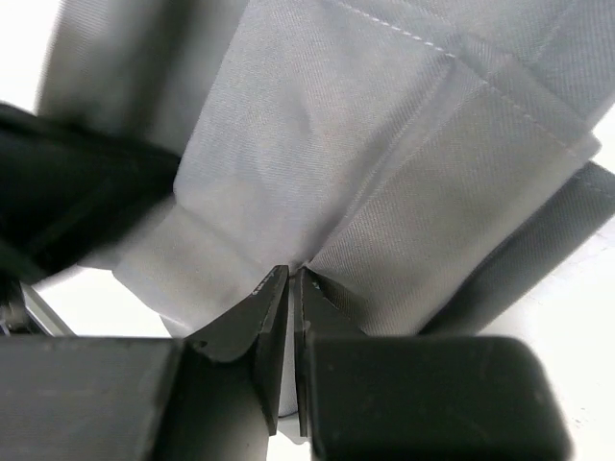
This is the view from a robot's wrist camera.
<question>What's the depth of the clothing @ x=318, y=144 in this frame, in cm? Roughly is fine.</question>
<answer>16</answer>
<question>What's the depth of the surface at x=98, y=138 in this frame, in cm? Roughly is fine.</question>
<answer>20</answer>
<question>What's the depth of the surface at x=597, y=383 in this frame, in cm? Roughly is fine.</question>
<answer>15</answer>
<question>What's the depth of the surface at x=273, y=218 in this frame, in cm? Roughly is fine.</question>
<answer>17</answer>
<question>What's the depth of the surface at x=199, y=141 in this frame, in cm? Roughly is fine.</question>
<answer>19</answer>
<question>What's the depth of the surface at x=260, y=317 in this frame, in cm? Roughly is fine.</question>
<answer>9</answer>
